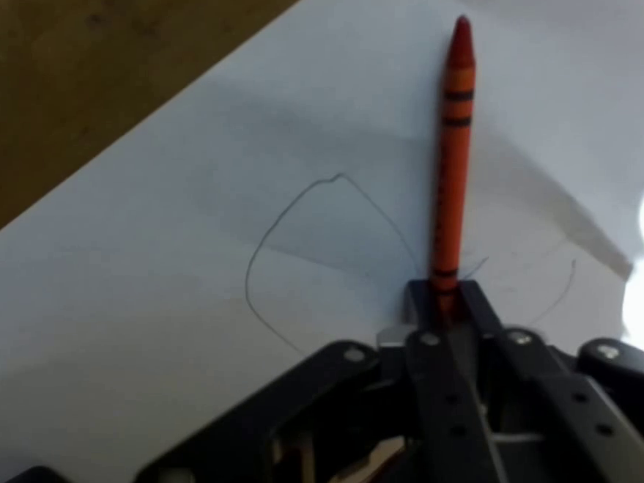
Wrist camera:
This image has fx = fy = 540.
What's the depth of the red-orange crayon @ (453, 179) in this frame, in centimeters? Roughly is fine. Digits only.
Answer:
15
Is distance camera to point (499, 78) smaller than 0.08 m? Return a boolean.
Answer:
False
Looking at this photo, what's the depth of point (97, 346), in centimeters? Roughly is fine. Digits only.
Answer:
19
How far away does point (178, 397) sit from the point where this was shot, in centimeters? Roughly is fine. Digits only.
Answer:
20
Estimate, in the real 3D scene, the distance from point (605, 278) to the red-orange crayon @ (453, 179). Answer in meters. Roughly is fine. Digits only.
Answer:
0.06
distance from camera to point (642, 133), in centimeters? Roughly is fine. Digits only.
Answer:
14
